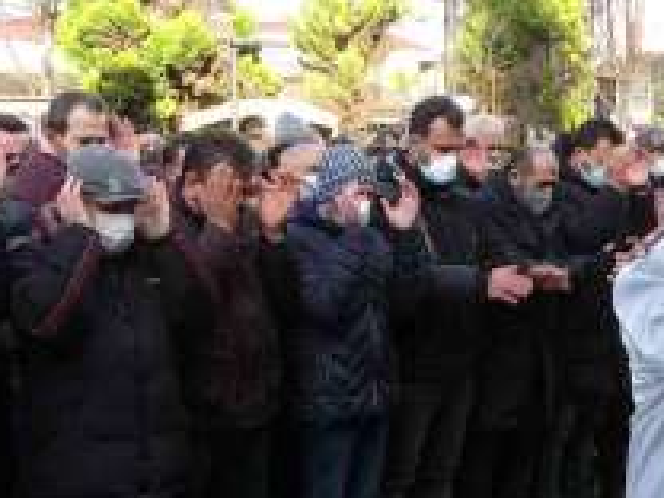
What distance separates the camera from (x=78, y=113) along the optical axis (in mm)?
6180

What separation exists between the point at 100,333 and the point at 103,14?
21.9 meters

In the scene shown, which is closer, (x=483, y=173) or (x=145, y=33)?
(x=483, y=173)

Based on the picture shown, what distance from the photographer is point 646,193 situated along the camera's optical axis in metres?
7.19

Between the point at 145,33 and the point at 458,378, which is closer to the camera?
the point at 458,378

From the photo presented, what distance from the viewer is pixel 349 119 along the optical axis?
38912 millimetres

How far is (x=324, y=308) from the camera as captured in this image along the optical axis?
5.03 meters

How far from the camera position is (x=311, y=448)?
5210mm

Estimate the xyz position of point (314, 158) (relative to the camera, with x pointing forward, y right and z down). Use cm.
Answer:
(523, -6, -35)

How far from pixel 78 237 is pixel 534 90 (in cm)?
4115

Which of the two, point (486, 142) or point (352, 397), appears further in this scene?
point (486, 142)

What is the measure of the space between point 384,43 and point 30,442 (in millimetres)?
39022

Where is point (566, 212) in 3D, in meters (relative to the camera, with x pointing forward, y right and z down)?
(6.58, 1.16, -0.18)

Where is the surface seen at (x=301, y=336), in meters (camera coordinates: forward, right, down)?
(5.14, -0.11, 0.33)

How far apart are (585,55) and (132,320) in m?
42.6

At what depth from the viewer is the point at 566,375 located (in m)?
6.36

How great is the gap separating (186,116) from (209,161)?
69.4ft

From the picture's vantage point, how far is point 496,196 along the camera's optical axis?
19.9ft

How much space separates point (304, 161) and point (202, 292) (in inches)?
32.5

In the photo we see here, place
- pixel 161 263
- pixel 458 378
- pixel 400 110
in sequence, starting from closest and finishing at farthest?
pixel 161 263 → pixel 458 378 → pixel 400 110

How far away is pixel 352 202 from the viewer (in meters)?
5.16

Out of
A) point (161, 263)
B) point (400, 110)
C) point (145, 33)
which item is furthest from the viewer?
point (400, 110)

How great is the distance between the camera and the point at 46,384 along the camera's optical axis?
420 centimetres
